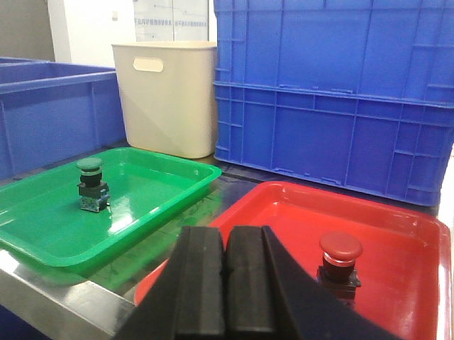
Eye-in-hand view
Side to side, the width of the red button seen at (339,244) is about 3.6 centimeters.
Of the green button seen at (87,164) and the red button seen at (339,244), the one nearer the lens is the red button.
